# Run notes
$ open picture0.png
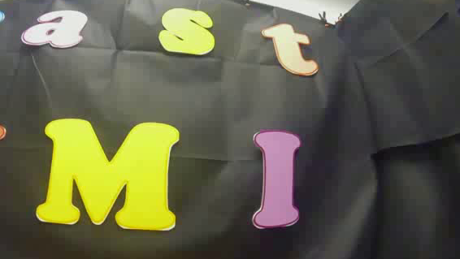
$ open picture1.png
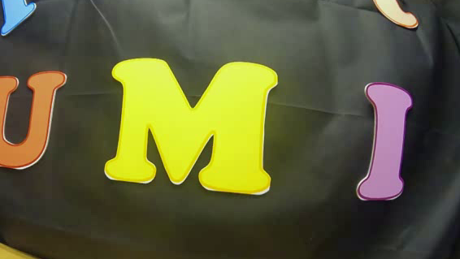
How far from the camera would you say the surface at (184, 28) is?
Depth: 0.631 metres.
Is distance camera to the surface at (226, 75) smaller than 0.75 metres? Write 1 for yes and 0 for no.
1
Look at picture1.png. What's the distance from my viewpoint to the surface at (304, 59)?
I'd estimate 0.617 metres.
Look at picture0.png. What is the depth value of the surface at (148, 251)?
Approximately 0.567 metres.
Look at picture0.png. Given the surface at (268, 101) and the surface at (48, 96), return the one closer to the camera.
The surface at (48, 96).
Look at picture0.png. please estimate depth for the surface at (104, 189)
0.575 metres.
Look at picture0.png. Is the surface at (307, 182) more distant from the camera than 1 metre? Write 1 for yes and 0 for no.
0
